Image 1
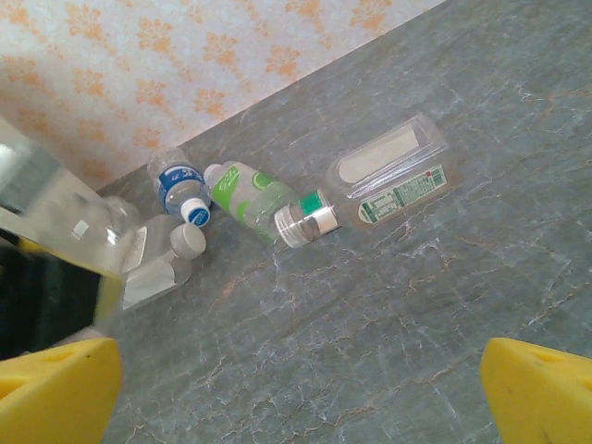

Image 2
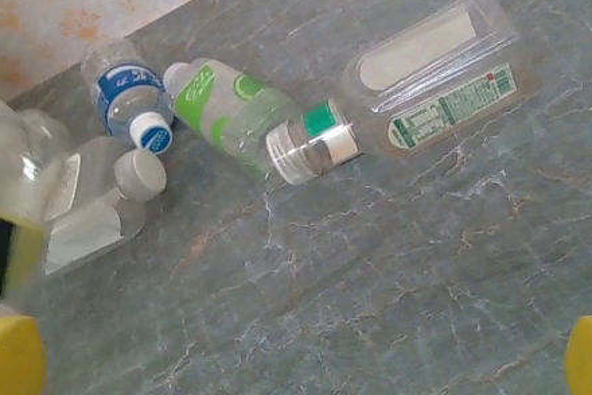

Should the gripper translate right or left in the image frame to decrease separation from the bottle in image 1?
left

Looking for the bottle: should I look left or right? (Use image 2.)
left

